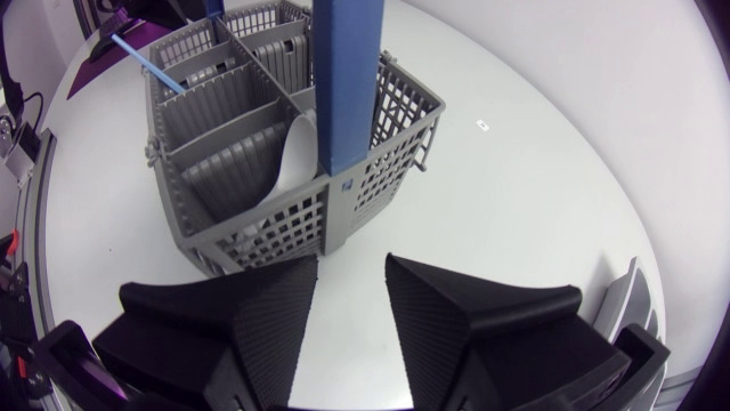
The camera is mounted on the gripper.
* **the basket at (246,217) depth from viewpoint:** 8 centimeters
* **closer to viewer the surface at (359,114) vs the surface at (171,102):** the surface at (359,114)
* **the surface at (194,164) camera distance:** 12 centimeters
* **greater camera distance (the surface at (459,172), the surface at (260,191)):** the surface at (459,172)
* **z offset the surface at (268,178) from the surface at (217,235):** 8 centimeters
